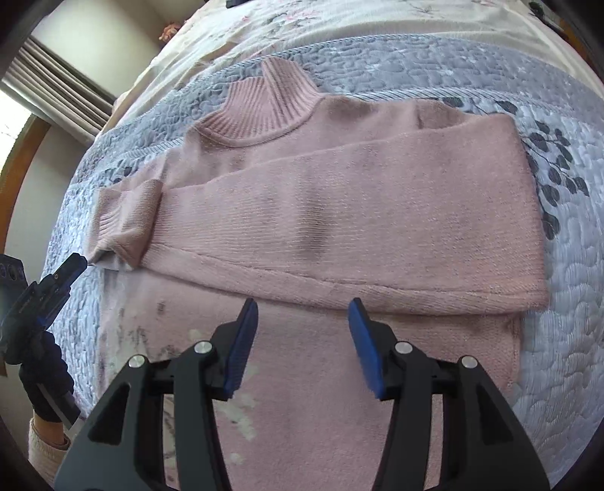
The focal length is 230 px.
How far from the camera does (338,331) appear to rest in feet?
0.46

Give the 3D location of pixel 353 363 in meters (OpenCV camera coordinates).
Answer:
(0.031, 0.072, 0.130)

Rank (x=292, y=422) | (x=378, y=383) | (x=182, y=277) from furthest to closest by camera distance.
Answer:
(x=182, y=277) > (x=292, y=422) > (x=378, y=383)

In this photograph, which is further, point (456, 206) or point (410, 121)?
point (410, 121)

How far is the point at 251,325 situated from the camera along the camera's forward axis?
0.10 metres

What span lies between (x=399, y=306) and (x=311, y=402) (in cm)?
8.5

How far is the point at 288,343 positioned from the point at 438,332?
9.8cm

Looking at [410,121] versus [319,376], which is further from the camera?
[410,121]

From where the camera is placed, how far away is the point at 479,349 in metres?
0.10

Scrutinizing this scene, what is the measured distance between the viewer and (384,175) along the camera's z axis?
0.530 feet

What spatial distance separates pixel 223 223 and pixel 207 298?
0.07 m

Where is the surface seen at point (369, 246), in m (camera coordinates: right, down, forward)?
(0.044, -0.001, 0.150)

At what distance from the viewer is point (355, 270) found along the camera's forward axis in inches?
5.85

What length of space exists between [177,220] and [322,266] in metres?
0.17

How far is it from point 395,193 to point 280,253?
0.313 ft

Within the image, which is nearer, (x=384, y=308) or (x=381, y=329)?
(x=381, y=329)

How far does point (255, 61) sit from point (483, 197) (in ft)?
1.29

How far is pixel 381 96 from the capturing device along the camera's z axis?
19.8 centimetres

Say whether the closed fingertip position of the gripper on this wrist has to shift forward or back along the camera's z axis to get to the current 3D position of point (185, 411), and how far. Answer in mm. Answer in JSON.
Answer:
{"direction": "back", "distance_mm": 83}

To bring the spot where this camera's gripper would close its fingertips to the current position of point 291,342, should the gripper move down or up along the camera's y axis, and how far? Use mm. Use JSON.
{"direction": "down", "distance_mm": 28}

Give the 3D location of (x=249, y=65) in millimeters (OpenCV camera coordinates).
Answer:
(-92, -314, 300)

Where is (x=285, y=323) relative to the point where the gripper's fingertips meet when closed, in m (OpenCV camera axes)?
(-0.013, 0.016, 0.026)

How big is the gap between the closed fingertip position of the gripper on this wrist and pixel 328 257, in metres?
0.04

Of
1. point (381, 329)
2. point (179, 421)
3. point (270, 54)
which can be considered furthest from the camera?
point (270, 54)

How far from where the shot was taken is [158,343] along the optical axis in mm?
183

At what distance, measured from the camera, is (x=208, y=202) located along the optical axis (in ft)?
0.73

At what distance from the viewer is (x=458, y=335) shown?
4.27 inches
